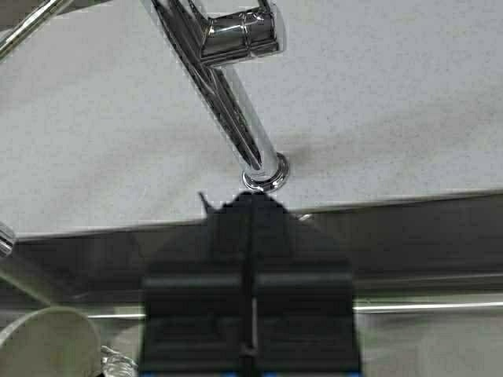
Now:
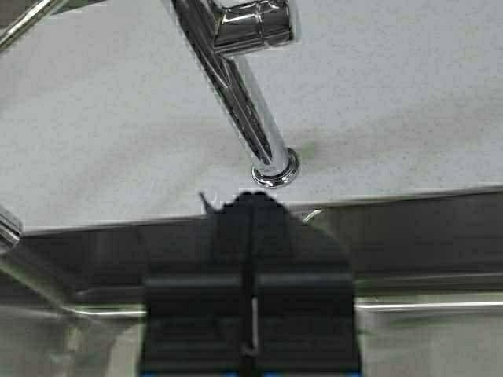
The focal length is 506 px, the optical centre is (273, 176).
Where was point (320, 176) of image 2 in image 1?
[309, 181]
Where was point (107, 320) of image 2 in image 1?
[101, 322]
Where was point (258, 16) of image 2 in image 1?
[244, 27]
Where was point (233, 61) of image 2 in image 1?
[220, 69]
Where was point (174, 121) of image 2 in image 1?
[166, 127]
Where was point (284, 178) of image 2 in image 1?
[274, 183]
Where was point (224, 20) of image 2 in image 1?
[210, 31]
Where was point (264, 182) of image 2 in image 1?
[255, 187]
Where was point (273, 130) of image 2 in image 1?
[261, 136]
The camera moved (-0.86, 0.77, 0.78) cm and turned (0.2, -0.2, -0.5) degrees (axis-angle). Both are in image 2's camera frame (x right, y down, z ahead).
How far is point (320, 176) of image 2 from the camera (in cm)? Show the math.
Same point in image 1: (309, 181)
Lens distortion: small
Corrected for the turn = (309, 181) rotated by (-0.2, 0.2, 0.5) degrees = (311, 183)
Disparity in x = 311 − 320 = -9 px, too small to triangulate
Estimated depth ≈ 52.1 cm
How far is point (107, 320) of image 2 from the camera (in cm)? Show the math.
Same point in image 1: (101, 322)
Lens distortion: small
Corrected for the turn = (101, 322) rotated by (-0.2, 0.2, 0.5) degrees = (102, 322)
Disparity in x = 102 − 107 = -5 px, too small to triangulate
Estimated depth ≈ 70.8 cm
